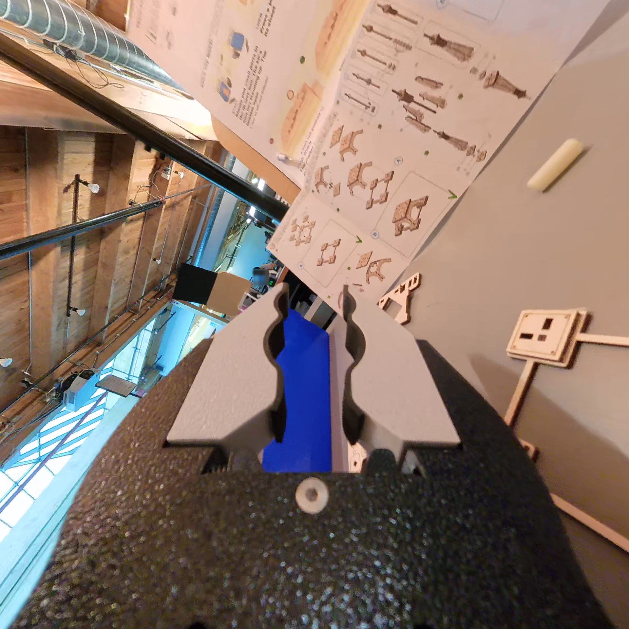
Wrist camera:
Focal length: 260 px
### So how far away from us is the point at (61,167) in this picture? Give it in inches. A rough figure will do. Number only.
109

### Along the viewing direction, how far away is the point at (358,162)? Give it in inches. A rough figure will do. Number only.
11

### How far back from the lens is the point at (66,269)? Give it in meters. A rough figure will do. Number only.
3.90

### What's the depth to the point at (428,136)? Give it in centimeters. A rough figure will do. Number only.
24

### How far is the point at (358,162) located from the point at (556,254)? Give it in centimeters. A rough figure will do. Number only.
20

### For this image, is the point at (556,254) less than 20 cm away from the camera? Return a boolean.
true

